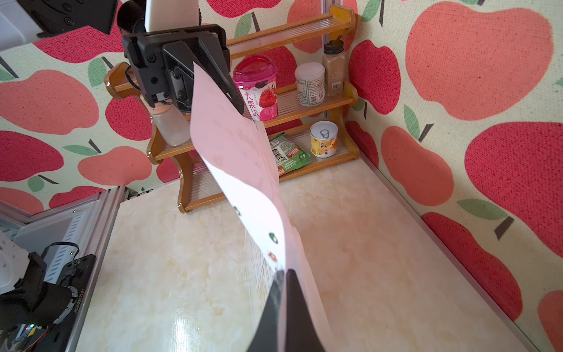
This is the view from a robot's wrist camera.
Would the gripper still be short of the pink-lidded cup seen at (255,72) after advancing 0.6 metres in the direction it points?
Nope.
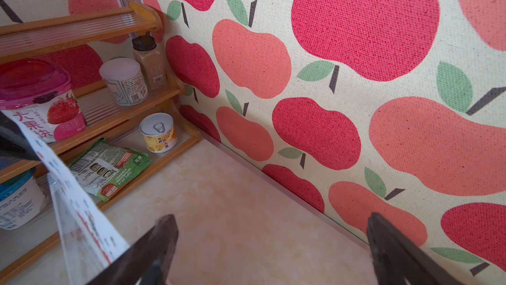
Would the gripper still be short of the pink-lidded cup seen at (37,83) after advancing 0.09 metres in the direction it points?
Yep.
